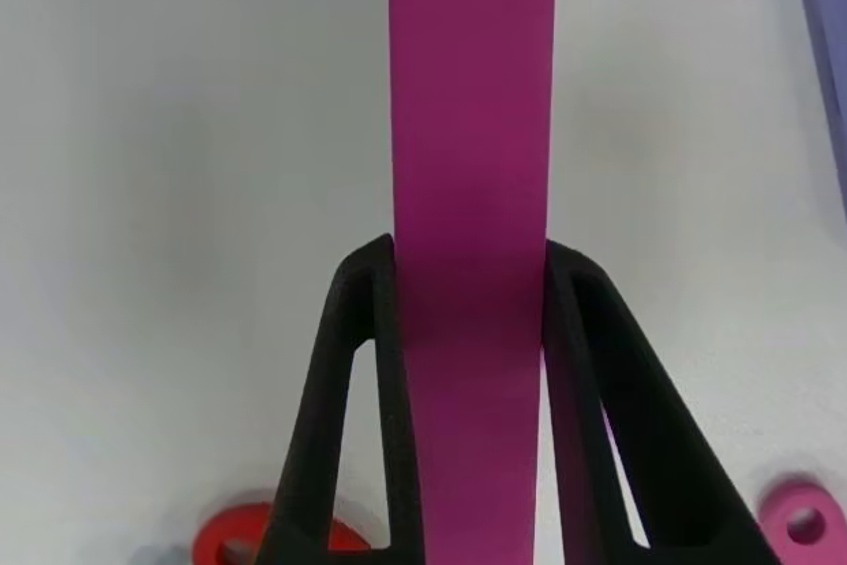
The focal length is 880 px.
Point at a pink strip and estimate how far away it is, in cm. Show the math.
Position in the image: (460, 242)
Endpoints: (396, 242), (544, 242)
Apparent size = 544 - 396 = 148 px
Real size ~ 2.0 cm
Depth = focal length * real size / apparent size = 880 * 2.0 / 148 = 11.9 cm
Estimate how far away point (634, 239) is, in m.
0.198
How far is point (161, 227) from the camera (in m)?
0.200
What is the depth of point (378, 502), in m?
0.207
